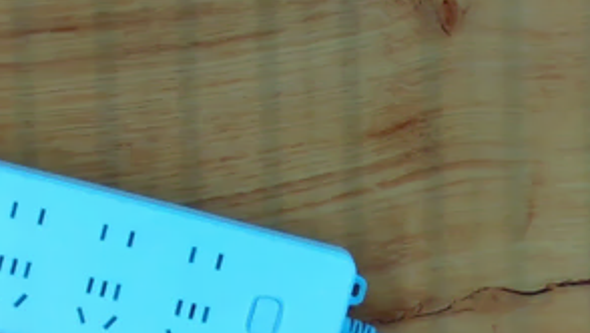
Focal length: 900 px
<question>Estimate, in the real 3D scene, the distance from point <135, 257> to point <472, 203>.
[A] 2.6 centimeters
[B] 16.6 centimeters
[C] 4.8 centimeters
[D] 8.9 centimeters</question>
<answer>[B]</answer>
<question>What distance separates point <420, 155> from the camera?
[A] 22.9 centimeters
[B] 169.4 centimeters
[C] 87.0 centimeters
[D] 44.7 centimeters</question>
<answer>[D]</answer>
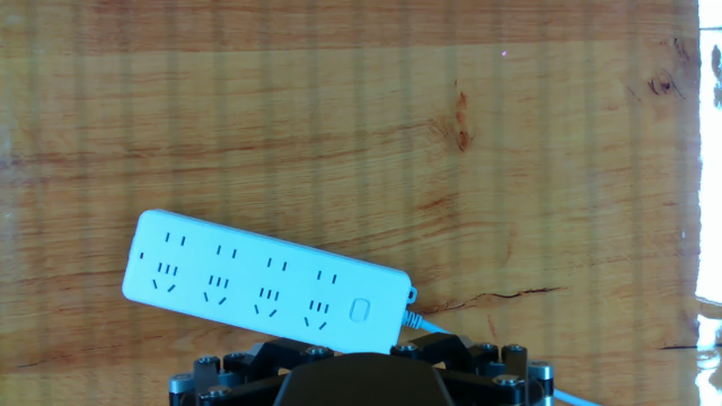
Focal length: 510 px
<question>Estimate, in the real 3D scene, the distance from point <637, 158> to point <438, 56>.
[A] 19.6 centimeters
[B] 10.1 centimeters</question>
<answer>[A]</answer>
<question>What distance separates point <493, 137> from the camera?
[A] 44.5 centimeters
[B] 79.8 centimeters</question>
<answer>[A]</answer>
